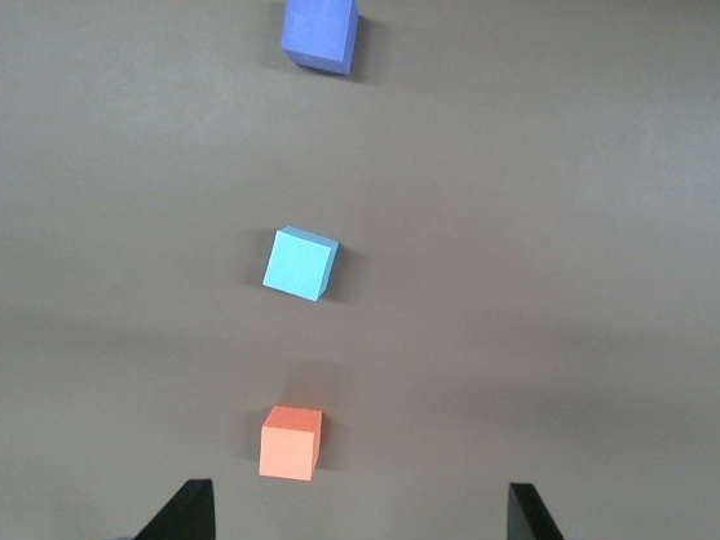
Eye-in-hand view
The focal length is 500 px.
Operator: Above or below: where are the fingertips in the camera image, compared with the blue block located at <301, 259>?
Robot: Below
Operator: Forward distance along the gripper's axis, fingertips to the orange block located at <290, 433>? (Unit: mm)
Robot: 395 millimetres
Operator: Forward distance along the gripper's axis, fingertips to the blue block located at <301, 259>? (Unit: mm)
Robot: 364 millimetres
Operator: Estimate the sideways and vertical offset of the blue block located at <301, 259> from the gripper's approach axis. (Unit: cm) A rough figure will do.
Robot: Left by 9 centimetres / up by 7 centimetres
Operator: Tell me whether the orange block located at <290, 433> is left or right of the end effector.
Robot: Left
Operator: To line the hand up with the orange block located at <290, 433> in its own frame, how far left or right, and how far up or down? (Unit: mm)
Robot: Left by 109 millimetres / down by 125 millimetres
